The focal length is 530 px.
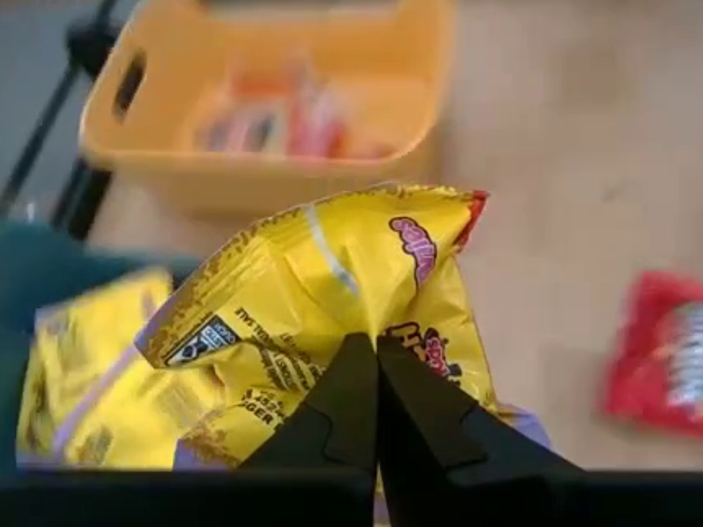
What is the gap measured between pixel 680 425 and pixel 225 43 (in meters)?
0.35

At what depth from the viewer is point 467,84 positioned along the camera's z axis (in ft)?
1.19

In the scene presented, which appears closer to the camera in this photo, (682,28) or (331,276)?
(331,276)

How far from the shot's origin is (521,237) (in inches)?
12.02

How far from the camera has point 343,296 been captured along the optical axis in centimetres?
10.3

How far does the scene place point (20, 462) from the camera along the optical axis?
0.879 feet

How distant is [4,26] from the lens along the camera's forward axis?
2.04 meters

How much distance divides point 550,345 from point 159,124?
0.28 meters

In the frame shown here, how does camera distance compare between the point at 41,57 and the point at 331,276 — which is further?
the point at 41,57

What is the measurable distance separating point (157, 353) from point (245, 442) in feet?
0.09

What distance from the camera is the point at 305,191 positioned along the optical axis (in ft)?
0.90

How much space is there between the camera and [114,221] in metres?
0.37

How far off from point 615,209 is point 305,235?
0.25m

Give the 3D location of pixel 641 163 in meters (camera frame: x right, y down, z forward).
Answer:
(0.169, -0.058, 0.312)

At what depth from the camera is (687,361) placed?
0.814 feet

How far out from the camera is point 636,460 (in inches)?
9.59

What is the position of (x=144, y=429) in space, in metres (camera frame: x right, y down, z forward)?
(-0.099, 0.079, 0.247)

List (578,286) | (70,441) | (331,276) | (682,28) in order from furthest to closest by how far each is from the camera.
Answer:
(682,28), (578,286), (70,441), (331,276)

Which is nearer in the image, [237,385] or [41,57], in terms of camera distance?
[237,385]

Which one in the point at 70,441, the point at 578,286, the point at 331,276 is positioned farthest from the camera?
the point at 578,286

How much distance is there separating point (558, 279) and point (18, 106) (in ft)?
6.70

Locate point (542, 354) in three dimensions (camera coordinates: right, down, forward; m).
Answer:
(0.098, 0.047, 0.273)

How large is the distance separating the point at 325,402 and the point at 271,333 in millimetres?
34
